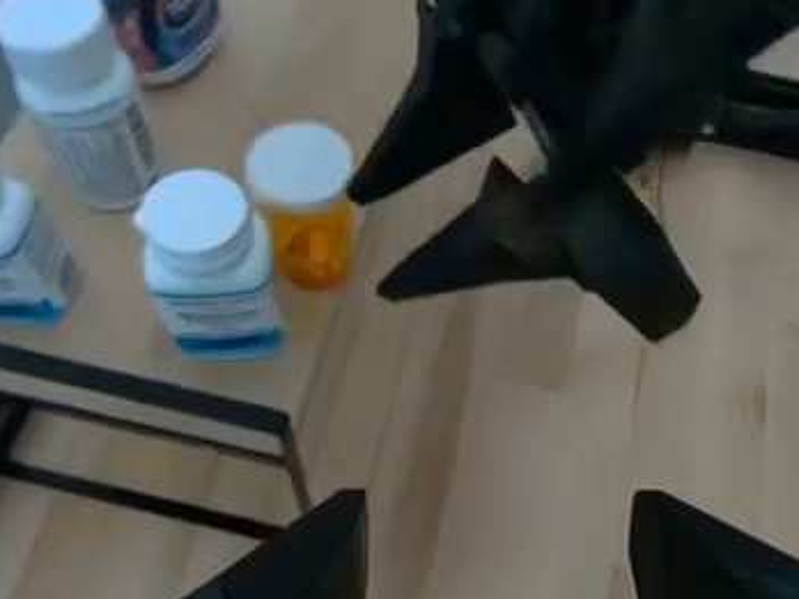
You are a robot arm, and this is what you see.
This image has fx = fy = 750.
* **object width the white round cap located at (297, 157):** 0.04 meters
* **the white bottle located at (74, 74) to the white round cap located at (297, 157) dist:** 0.10 meters
